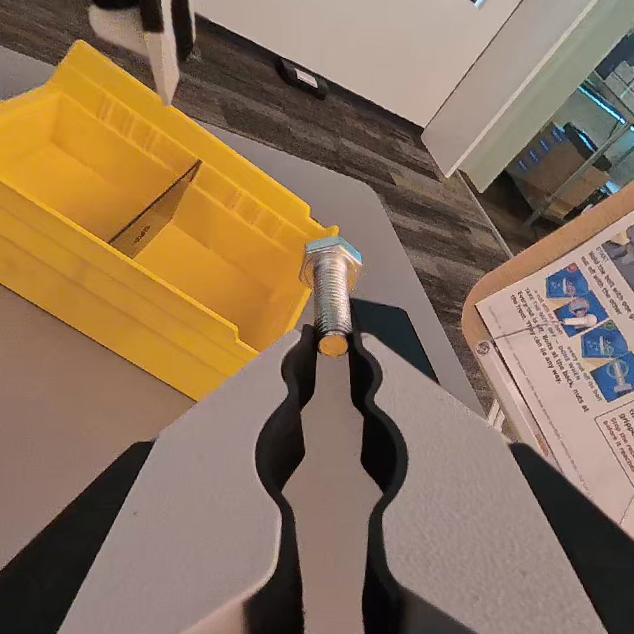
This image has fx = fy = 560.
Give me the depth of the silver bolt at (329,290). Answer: ~147 mm
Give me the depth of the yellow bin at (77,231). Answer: ~391 mm
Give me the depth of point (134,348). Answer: ~446 mm
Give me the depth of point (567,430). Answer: ~437 mm
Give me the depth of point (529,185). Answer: ~3799 mm
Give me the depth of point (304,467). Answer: ~481 mm
